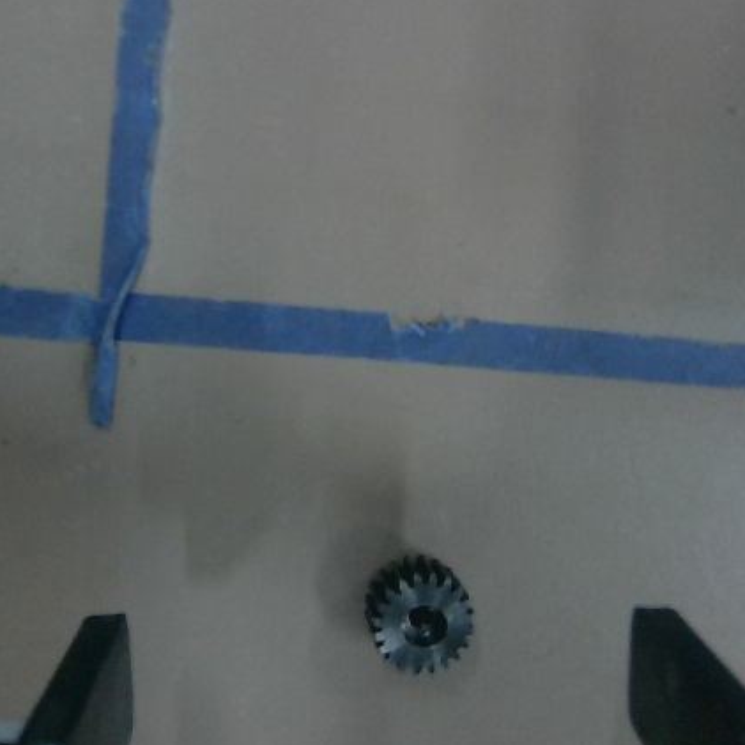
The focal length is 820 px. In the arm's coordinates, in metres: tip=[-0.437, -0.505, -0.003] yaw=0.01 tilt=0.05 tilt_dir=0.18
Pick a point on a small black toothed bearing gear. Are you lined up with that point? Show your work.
Small black toothed bearing gear: at (420, 616)
Going straight down, the gripper lands at: (372, 620)
Offset right in the picture ≈ 0.010 m
Offset up in the picture ≈ 0.000 m
Picture right, in the arm's axes = (cos(yaw), sin(yaw)) = (cos(0.01), sin(0.01)) = (1.000, 0.010)
Picture up, in the arm's axes = (-sin(yaw), cos(yaw)) = (-0.010, 1.000)
Move = offset right · picture right + offset up · picture up = 0.010 · (1.000, 0.010) + 0.000 · (-0.010, 1.000) = (0.010, 0.000) m
New position = tip + move = (-0.437, -0.505) + (0.010, 0.000) = (-0.427, -0.505) m
Length of the move = √(0.010² + 0.000²) = 0.010 m
Lined up (within 0.02 m)? 0.010 < 0.02, so yes
